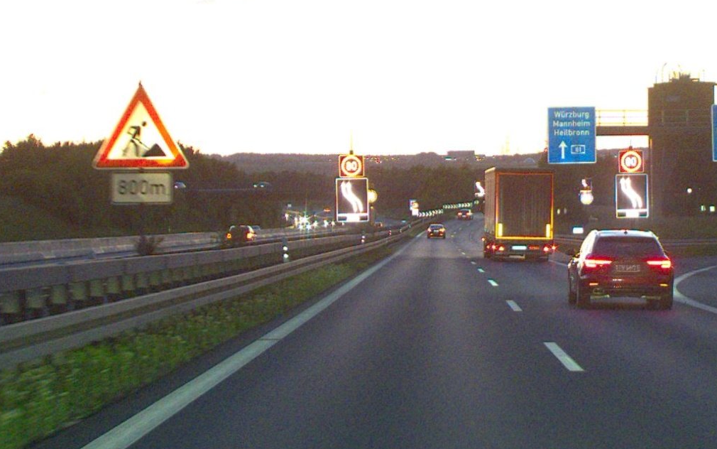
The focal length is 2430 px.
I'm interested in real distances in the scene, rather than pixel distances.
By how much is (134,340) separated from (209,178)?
11.5ft

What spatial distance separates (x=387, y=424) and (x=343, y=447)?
6.10 ft

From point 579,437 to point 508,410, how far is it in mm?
2364

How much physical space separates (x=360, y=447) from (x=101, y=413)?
3.48 metres

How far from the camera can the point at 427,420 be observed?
1869 centimetres

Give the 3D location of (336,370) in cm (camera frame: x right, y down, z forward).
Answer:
(-23, 148, 2484)

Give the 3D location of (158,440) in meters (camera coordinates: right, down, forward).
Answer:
(-1.37, 1.47, 16.77)

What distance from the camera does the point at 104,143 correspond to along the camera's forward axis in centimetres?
3009

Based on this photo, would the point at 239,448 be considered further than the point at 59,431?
No

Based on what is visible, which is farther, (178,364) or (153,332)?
(153,332)

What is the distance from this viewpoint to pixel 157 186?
30.1m

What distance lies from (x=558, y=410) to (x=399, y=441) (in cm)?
309

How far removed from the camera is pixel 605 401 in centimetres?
2053

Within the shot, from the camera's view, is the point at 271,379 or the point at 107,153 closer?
the point at 271,379

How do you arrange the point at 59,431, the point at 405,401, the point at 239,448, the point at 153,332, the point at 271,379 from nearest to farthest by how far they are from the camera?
1. the point at 239,448
2. the point at 59,431
3. the point at 405,401
4. the point at 271,379
5. the point at 153,332

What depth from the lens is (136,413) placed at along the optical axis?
63.0ft

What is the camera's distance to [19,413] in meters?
17.1

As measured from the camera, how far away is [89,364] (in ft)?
76.8

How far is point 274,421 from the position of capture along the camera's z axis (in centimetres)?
1858

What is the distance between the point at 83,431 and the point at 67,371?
405 cm

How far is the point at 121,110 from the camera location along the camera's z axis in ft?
98.6

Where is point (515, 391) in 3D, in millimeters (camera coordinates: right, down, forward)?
(1418, 1495, 21899)

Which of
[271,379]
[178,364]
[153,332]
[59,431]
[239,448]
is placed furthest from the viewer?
[153,332]
